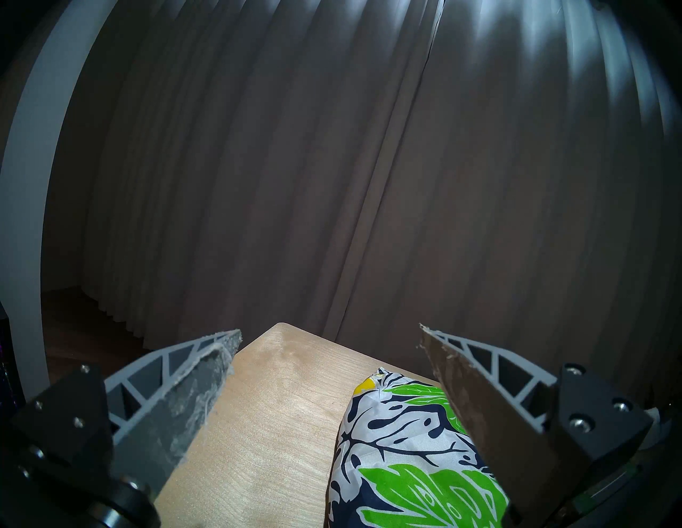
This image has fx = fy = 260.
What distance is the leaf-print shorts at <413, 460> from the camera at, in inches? Looks like 8.7 inches.
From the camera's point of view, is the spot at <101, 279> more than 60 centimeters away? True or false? True.
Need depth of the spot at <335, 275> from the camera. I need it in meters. Roughly 1.087 meters.
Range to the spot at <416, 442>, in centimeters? Depth: 23.4 centimeters.
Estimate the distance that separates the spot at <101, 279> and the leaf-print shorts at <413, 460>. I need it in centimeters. Roughly 193.4 centimeters.
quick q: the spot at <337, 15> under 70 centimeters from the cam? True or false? False.
